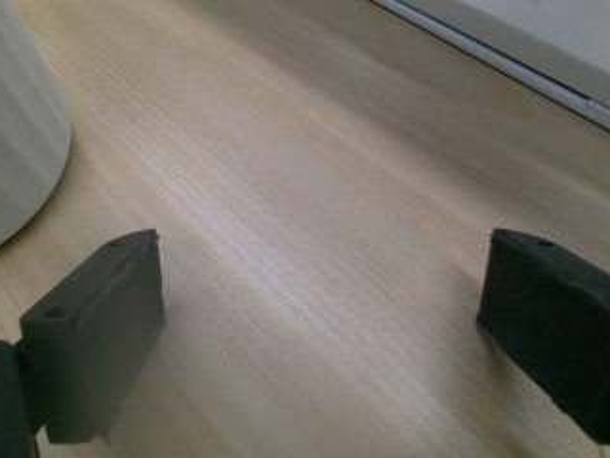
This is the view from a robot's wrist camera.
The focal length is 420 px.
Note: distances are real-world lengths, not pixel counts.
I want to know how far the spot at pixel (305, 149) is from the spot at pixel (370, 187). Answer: approximately 0.9 inches
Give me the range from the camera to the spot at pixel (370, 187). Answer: approximately 4.8 inches
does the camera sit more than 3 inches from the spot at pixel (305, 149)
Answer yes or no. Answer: yes
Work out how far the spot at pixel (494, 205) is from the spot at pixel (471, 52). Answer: approximately 2.4 inches
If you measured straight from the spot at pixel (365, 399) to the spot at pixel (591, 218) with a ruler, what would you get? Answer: approximately 3.2 inches
